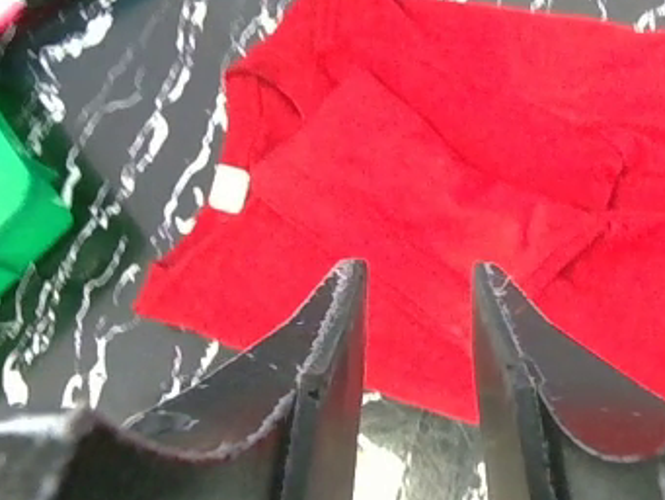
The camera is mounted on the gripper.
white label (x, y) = [227, 188]
